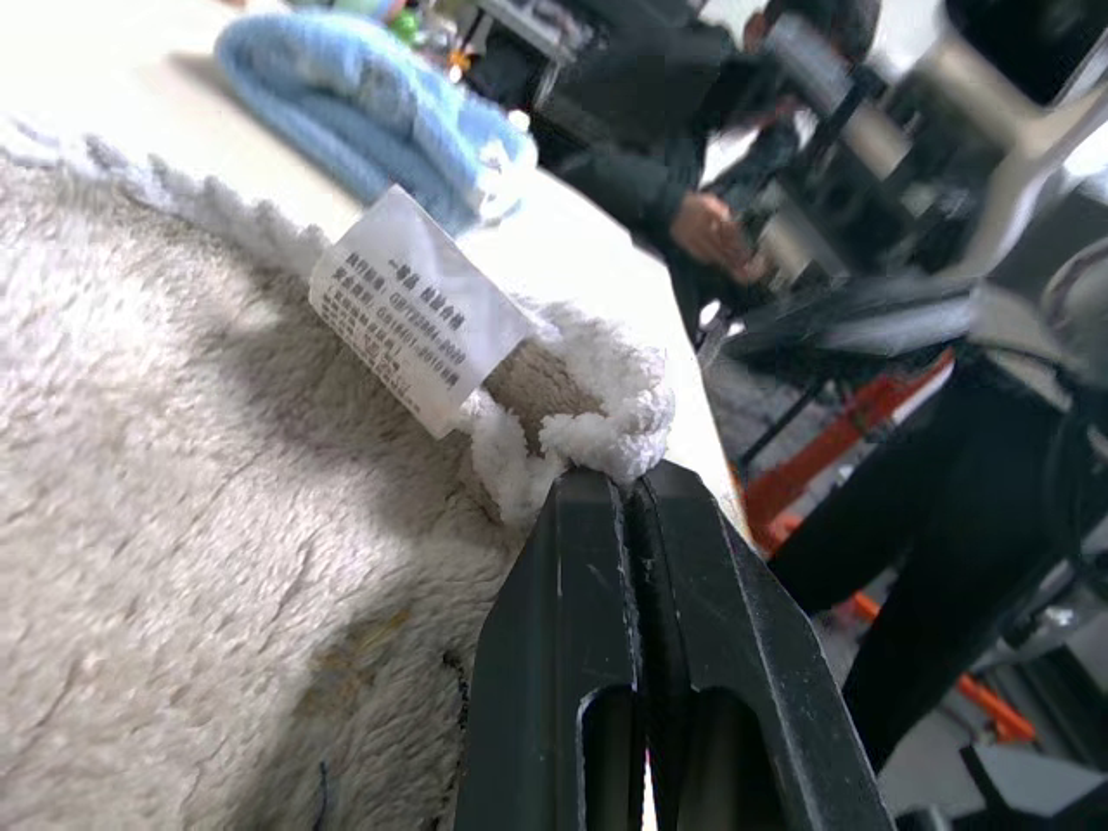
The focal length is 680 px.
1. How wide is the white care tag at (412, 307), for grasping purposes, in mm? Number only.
30
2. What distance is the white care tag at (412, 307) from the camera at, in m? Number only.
0.102
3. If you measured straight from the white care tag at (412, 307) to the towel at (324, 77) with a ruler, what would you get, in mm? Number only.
280
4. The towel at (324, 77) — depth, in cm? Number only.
32.3
